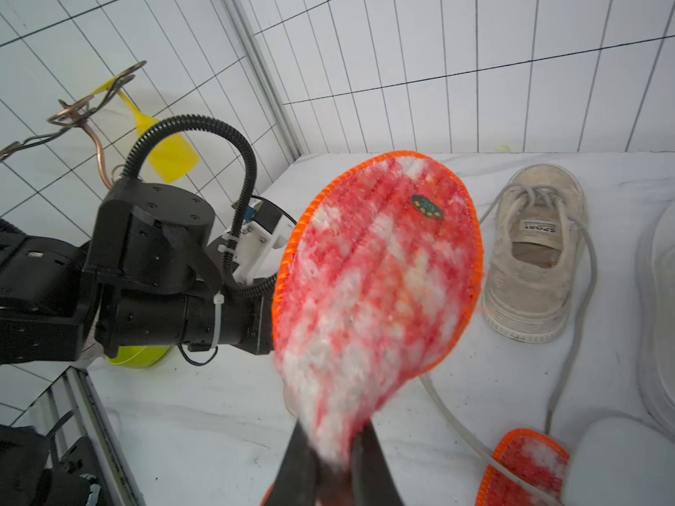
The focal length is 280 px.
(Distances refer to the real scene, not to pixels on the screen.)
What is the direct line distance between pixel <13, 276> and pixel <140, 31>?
61cm
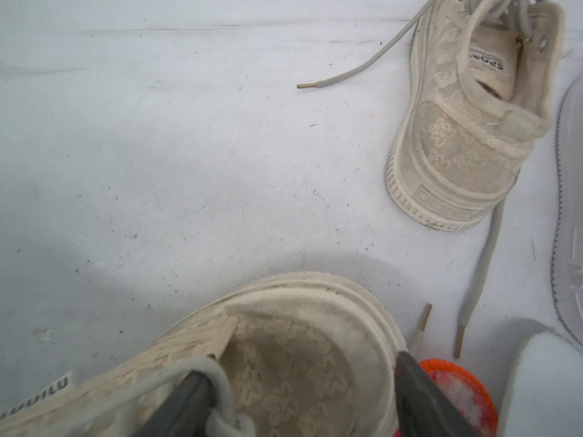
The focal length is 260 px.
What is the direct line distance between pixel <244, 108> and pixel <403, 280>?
19cm
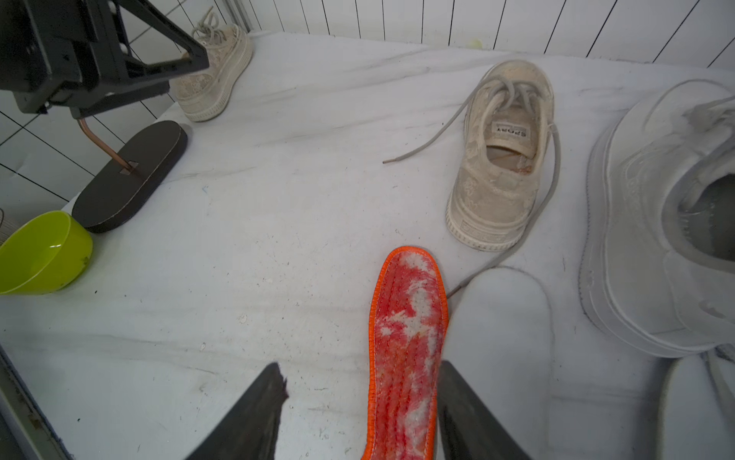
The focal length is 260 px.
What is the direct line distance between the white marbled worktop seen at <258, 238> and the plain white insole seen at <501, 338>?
29cm
